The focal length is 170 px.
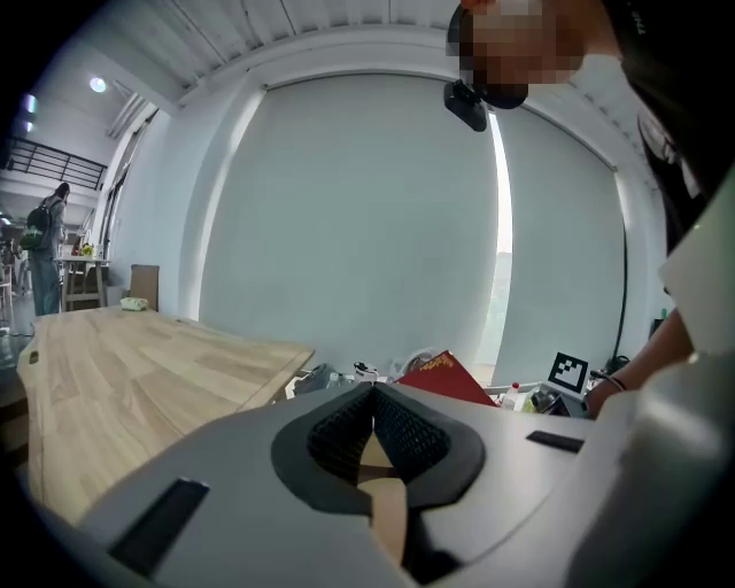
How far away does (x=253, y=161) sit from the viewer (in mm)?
815

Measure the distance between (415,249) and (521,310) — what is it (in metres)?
0.703

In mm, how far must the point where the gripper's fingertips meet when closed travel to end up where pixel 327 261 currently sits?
793

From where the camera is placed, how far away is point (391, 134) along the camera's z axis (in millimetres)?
758

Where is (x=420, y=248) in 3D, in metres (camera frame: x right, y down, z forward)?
(0.249, -0.231, 0.808)

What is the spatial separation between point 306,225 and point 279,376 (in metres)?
0.724

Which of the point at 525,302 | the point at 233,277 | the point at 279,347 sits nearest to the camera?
the point at 279,347

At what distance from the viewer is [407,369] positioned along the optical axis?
2.732 feet

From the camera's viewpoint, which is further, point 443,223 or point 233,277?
point 233,277

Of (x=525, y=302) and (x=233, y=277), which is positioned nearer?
(x=525, y=302)

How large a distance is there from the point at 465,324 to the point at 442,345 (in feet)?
0.529

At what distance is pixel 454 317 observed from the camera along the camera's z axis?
83.0 cm

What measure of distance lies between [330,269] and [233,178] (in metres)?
0.939

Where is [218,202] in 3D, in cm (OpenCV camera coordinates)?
(-99.1, -61.6, 84.7)

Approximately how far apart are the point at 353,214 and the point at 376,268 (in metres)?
0.295

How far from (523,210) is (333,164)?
42.97 inches

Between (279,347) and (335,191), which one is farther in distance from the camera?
(335,191)

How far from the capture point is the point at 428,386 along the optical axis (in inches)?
10.81

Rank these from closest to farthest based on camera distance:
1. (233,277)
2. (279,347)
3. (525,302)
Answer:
(279,347), (525,302), (233,277)

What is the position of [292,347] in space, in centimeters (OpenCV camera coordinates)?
(-28.0, 18.7, 58.6)

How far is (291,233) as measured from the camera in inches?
33.03

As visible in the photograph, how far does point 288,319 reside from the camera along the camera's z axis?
0.878 m

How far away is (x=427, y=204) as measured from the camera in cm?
78.6

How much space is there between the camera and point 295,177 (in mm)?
812

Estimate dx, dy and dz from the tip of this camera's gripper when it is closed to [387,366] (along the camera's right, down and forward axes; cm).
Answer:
(8.7, 31.9, 76.0)

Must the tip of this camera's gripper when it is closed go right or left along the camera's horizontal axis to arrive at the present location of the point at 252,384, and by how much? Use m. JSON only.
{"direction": "left", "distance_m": 0.287}

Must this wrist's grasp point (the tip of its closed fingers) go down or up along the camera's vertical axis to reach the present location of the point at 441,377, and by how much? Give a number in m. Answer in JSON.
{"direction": "down", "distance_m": 0.089}
